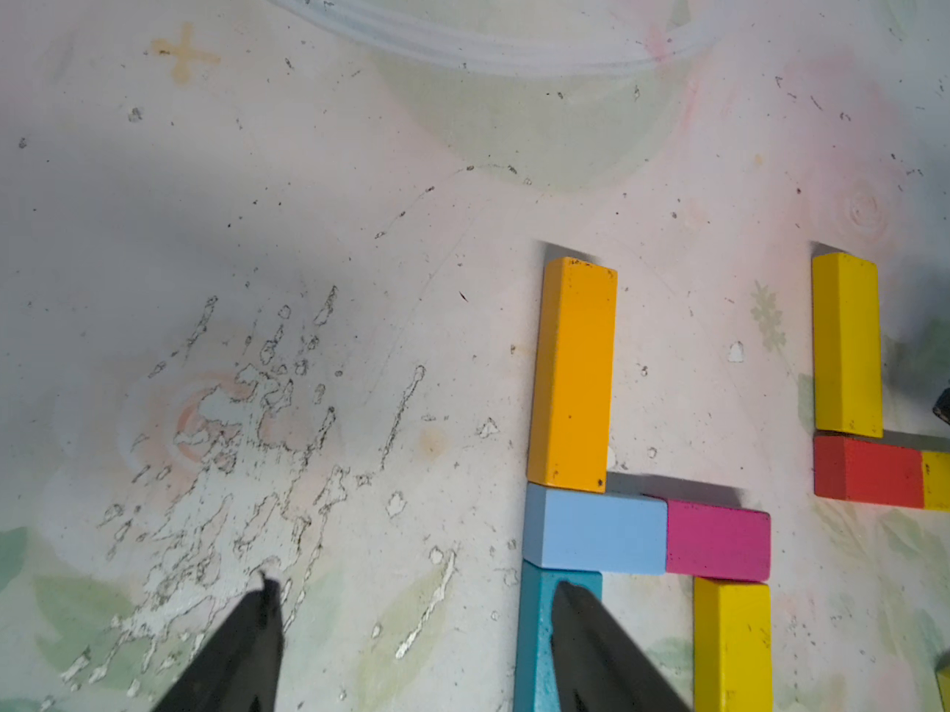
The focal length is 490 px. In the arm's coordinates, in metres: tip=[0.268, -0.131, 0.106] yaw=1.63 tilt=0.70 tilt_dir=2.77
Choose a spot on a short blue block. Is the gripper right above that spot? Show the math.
Short blue block: pixel (585, 531)
Going straight down, the gripper lands at: (335, 489)
Offset right in the image ≈ 0.097 m
Offset up in the image ≈ -0.018 m
Image right, in the arm's axes = (cos(yaw), sin(yaw)) = (cos(1.63), sin(1.63)) = (-0.059, 0.998)
Image up, in the arm's axes = (-sin(yaw), cos(yaw)) = (-0.998, -0.059)
Move = offset right · image right + offset up · image up = 0.097 · (-0.059, 0.998) + (-0.018) · (-0.998, -0.059) = (0.012, 0.098) m
New position = tip + move = (0.268, -0.131) + (0.012, 0.098) = (0.280, -0.033) m
Distance to move = √(0.012² + 0.098²) = 0.099 m
Lined up (within 0.02 m)? 0.099 ≥ 0.02, so no
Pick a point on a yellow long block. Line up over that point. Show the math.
Yellow long block: pixel (575, 311)
Going straight down, the gripper lands at: (335, 489)
Offset right in the image ≈ 0.096 m
Offset up in the image ≈ 0.064 m
Image right, in the arm's axes = (cos(yaw), sin(yaw)) = (cos(1.63), sin(1.63)) = (-0.059, 0.998)
Image up, in the arm's axes = (-sin(yaw), cos(yaw)) = (-0.998, -0.059)
Move = offset right · image right + offset up · image up = 0.096 · (-0.059, 0.998) + 0.064 · (-0.998, -0.059) = (-0.070, 0.092) m
New position = tip + move = (0.268, -0.131) + (-0.070, 0.092) = (0.198, -0.039) m
Distance to move = √((-0.070)² + 0.092²) = 0.116 m
Lined up before moving (within 0.02 m)? 0.116 ≥ 0.02, so no
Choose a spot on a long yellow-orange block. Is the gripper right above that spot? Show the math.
Long yellow-orange block: pixel (845, 277)
Going straight down, the gripper lands at: (335, 489)
Offset right in the image ≈ 0.267 m
Offset up in the image ≈ 0.088 m
Image right, in the arm's axes = (cos(yaw), sin(yaw)) = (cos(1.63), sin(1.63)) = (-0.059, 0.998)
Image up, in the arm's axes = (-sin(yaw), cos(yaw)) = (-0.998, -0.059)
Move = offset right · image right + offset up · image up = 0.267 · (-0.059, 0.998) + 0.088 · (-0.998, -0.059) = (-0.104, 0.261) m
New position = tip + move = (0.268, -0.131) + (-0.104, 0.261) = (0.164, 0.130) m
Distance to move = √((-0.104)² + 0.261²) = 0.281 m
Lined up (within 0.02 m)? 0.281 ≥ 0.02, so no
